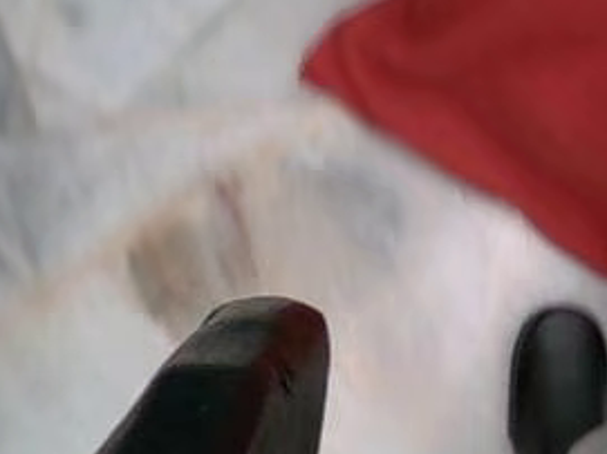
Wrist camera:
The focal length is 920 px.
How much deeper does pixel (549, 403) sit in the image than pixel (500, 39)?
1: 5.6 cm 2: 10.0 cm
2
What distance is there between pixel (498, 137) and pixel (549, 403)?
1: 8.6 cm 2: 16.9 cm
2
What's the z-distance of pixel (475, 103) from the camera?
1: 306.0 cm 2: 168.1 cm 3: 50.7 cm 4: 92.4 cm
3
Need to know if pixel (502, 168) is further from the camera than pixel (258, 399).
1: Yes 2: No
1
What is the range offset of pixel (117, 90) behind pixel (498, 137)?
1: 14.7 cm 2: 6.9 cm
1
How far is pixel (117, 90) to pixel (475, 103)?
1: 18.5 cm 2: 27.2 cm 3: 8.5 cm 4: 12.5 cm
2
What's the length of the vector from pixel (500, 39) to pixel (502, 168)?
1: 5.2 cm 2: 11.1 cm
2
